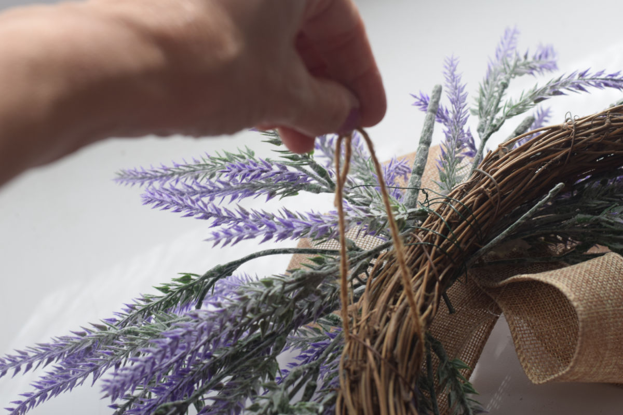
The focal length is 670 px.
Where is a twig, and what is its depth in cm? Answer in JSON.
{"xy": [423, 150], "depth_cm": 41.6}
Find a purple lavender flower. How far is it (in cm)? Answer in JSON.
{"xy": [290, 225], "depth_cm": 35.4}
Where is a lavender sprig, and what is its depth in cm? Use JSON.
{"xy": [183, 170], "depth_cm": 42.8}
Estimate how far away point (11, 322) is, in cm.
58.0
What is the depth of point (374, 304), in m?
0.345
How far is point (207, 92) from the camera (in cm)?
24.8
